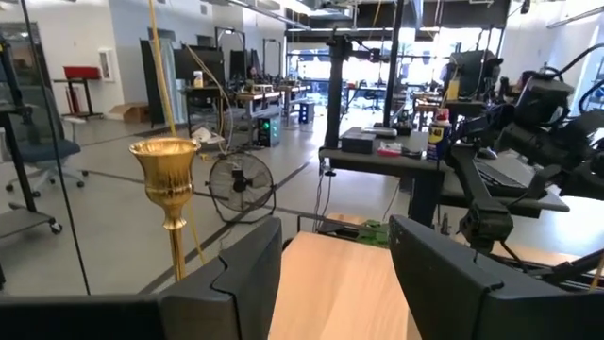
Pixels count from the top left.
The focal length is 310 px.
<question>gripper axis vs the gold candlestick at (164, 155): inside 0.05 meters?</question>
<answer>no</answer>
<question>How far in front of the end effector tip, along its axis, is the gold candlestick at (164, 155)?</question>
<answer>Around 4.3 centimeters forward.</answer>
